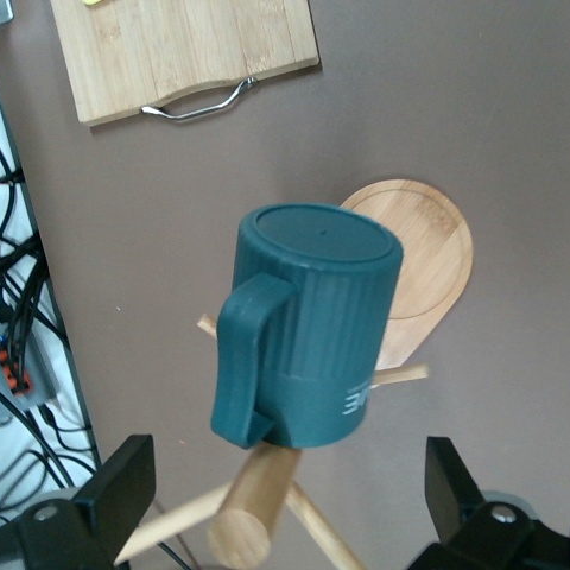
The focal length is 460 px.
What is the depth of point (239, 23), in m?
0.415
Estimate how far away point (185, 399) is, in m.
0.482
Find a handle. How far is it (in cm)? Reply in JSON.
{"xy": [255, 299], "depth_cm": 17.3}
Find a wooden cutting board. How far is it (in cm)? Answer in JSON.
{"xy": [137, 54], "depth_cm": 43.0}
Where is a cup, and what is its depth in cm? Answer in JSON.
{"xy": [305, 311], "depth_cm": 18.7}
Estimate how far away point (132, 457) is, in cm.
13.3
